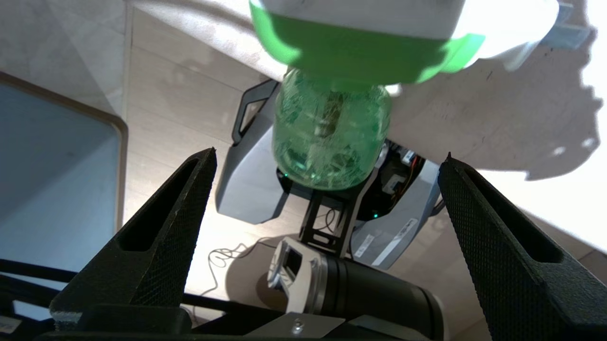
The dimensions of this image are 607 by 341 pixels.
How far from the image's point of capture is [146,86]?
39.57 inches

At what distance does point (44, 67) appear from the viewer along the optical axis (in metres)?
1.010

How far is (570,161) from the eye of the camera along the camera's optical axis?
0.149 meters

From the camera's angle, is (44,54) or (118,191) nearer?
(44,54)

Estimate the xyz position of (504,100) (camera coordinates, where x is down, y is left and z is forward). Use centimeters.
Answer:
(-3.3, -8.9, 13.6)

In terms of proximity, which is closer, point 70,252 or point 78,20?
point 78,20

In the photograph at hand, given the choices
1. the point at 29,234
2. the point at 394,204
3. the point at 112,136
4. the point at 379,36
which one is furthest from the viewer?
the point at 112,136

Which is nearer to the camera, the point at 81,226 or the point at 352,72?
the point at 352,72

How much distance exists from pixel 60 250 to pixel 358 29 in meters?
1.340

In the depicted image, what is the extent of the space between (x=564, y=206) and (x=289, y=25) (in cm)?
18.1

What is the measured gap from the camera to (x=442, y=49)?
0.076 m

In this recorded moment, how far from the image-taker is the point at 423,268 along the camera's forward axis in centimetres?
120.8

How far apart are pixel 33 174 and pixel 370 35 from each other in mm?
1082

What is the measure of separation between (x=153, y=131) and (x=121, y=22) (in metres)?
0.351

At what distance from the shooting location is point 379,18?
2.77 inches

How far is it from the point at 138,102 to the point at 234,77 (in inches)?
14.15

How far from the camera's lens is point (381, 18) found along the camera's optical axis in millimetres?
70

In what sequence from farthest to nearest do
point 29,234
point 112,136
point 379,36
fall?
point 112,136, point 29,234, point 379,36

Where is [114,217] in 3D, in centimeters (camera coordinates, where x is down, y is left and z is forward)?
(18.5, 83.4, 136.0)

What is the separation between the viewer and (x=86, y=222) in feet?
3.782

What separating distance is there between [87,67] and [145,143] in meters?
0.295

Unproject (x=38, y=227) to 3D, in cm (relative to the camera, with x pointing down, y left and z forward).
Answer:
(15.4, 78.6, 91.1)

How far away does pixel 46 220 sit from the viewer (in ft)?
3.039
